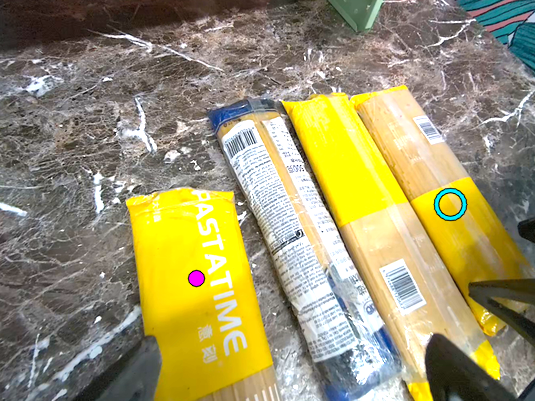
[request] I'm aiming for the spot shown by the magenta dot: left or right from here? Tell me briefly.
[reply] Left.
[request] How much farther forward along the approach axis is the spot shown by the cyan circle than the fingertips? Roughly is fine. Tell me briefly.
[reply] About 184 mm along the axis.
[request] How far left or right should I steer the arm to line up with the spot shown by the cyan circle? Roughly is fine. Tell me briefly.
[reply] Something like 169 mm right.
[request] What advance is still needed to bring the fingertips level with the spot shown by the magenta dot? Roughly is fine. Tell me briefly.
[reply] 94 mm from the fingertips.
